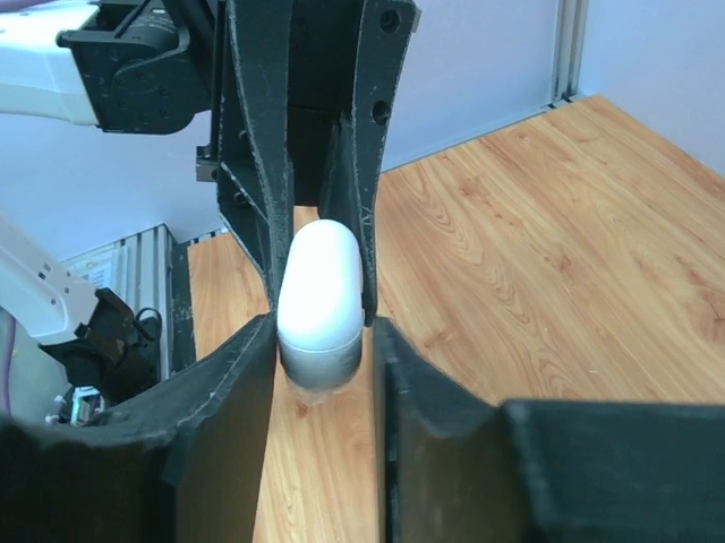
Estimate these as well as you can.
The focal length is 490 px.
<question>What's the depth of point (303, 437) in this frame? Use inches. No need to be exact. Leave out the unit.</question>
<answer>20</answer>
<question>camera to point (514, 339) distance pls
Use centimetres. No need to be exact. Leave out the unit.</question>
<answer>54</answer>
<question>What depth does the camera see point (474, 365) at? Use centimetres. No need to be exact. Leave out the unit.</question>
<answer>53</answer>
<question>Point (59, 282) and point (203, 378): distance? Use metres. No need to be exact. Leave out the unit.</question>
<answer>0.45</answer>
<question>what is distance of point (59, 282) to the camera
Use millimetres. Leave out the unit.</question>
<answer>460</answer>
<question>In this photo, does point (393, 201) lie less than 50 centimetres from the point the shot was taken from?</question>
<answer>No</answer>
